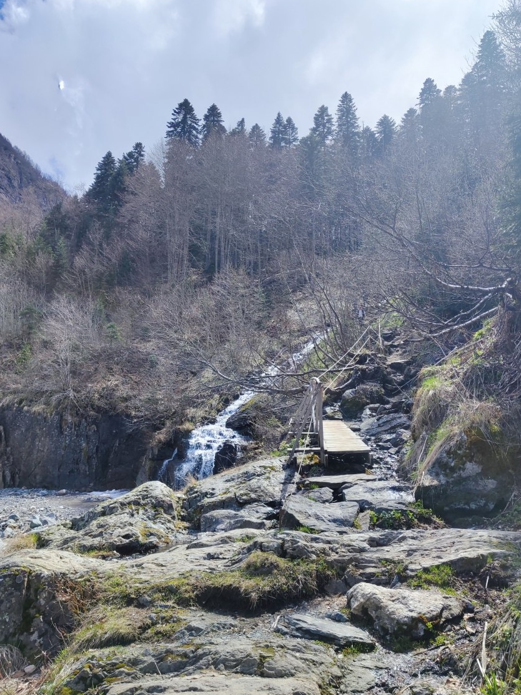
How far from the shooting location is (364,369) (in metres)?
14.8

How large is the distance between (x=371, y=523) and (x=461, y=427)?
1.85 m

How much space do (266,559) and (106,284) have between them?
34.6m

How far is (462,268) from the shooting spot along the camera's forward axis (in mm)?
11539

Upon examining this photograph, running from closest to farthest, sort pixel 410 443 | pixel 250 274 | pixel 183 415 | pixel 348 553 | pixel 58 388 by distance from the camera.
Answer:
pixel 348 553 < pixel 410 443 < pixel 183 415 < pixel 58 388 < pixel 250 274

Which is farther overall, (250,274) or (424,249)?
(250,274)

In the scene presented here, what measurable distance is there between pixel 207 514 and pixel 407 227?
13458mm

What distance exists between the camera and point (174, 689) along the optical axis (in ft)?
9.67

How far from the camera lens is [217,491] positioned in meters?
8.84

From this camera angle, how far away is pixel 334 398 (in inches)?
608

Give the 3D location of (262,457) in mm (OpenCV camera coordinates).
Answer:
(40, 2951, 12694)

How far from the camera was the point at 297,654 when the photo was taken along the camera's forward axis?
10.8 ft

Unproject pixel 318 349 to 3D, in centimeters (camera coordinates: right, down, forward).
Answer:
(220, 7, 1786)

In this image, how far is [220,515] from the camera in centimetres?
756

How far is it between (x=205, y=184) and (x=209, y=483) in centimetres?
3068

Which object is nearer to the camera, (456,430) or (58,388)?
(456,430)

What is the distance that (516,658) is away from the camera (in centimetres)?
254

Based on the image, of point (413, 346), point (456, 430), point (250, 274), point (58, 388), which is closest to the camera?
point (456, 430)

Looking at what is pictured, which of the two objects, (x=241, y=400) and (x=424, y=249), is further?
(x=241, y=400)

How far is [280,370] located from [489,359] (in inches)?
255

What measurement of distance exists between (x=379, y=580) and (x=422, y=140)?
31081mm

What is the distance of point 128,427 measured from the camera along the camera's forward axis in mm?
20042

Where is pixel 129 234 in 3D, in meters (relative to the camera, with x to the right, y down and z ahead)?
(-10.99, -9.40, 39.63)
